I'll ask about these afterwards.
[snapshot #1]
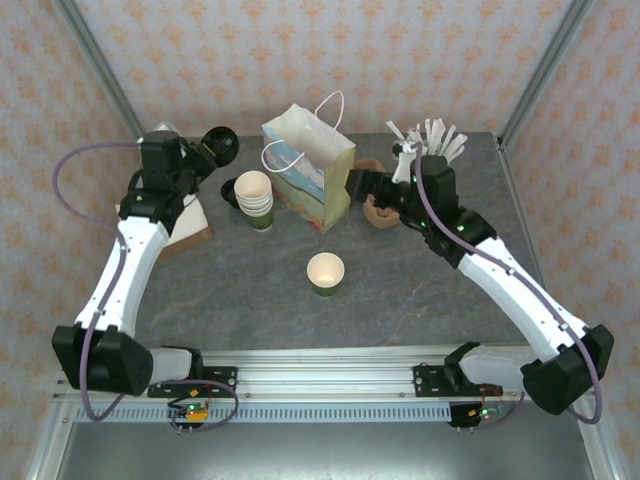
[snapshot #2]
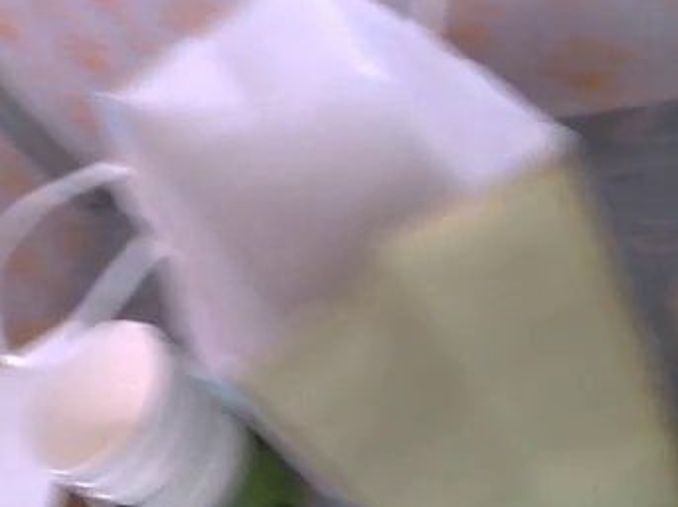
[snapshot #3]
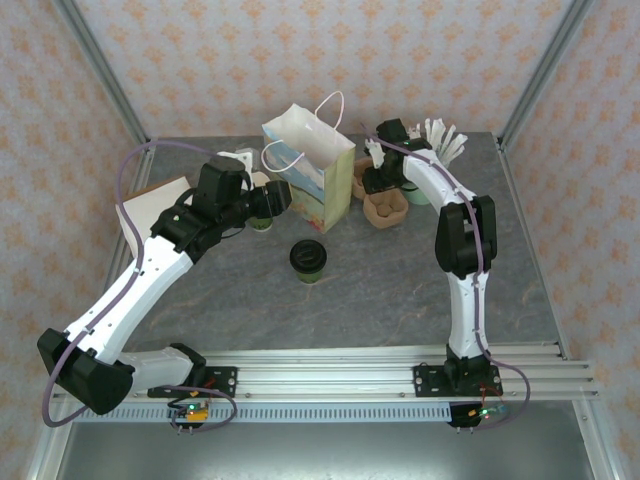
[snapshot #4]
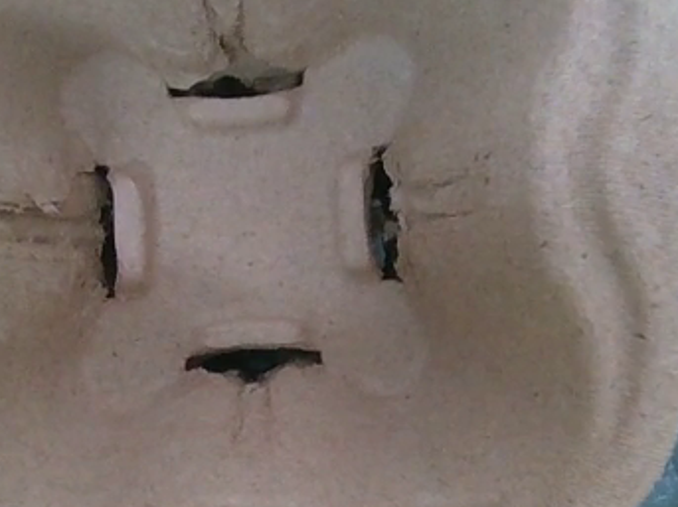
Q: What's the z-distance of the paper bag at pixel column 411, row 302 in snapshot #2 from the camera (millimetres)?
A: 211
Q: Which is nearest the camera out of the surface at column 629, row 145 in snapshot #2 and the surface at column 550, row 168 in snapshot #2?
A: surface at column 550, row 168 in snapshot #2
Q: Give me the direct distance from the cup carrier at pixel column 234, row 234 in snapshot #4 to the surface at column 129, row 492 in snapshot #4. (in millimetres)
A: 46
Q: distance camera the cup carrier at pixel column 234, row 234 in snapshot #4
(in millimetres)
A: 125
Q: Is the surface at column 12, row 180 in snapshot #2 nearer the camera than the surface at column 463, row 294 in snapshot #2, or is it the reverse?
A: surface at column 463, row 294 in snapshot #2
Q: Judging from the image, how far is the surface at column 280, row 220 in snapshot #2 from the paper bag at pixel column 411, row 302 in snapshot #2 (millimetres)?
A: 223
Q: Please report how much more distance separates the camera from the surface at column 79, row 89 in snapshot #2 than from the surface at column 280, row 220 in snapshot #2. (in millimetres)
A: 346
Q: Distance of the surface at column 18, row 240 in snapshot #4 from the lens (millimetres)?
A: 102
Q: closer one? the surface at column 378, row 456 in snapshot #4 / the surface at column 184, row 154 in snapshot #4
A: surface at column 378, row 456 in snapshot #4
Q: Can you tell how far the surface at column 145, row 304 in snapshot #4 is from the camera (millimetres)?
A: 122
